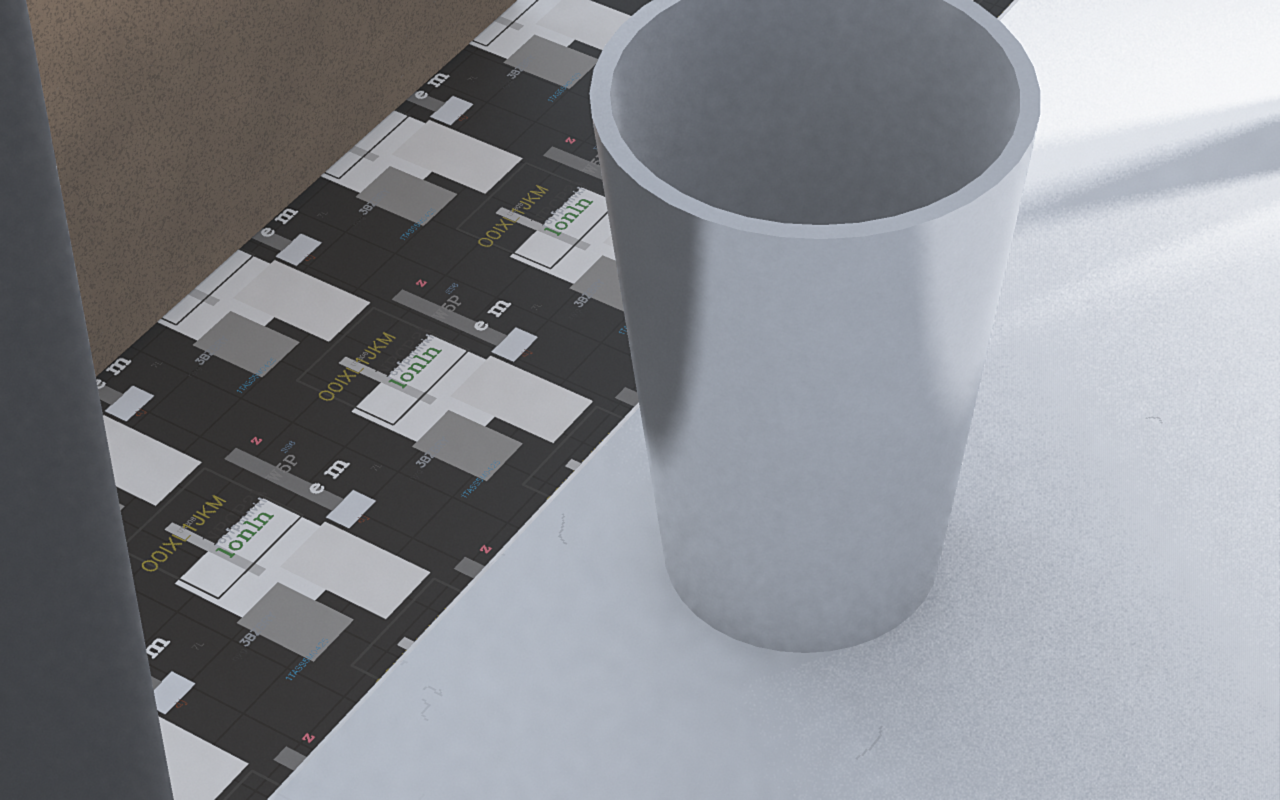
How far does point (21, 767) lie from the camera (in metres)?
0.291

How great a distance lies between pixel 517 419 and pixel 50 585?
64.03 inches

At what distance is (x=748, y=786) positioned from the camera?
49.7 cm

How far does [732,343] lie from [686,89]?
0.051 m

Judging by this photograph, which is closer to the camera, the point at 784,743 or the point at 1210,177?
the point at 784,743

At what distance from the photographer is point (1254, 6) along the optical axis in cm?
64.2

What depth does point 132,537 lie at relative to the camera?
183.8cm

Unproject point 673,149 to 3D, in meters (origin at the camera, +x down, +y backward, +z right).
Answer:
(-0.039, -0.496, 0.005)

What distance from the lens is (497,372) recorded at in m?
1.935

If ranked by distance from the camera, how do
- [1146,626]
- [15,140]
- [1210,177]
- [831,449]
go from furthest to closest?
[1210,177] > [1146,626] > [831,449] > [15,140]

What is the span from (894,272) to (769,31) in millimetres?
61

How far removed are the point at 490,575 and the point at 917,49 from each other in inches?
4.55

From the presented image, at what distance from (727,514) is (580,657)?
4.0 cm

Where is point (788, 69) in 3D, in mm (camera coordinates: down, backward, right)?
(-52, -498, 23)

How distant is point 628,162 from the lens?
1.492 feet

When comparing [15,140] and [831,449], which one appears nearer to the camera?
[15,140]

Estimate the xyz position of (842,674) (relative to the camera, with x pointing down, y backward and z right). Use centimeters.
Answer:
(4.5, -51.3, 3.3)

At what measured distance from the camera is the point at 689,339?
46.8cm

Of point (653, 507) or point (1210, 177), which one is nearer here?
point (653, 507)

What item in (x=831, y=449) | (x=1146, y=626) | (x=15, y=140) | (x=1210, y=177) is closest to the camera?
(x=15, y=140)

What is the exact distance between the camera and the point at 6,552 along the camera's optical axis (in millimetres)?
273

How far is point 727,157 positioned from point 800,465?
56 mm

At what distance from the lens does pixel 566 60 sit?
2161 mm
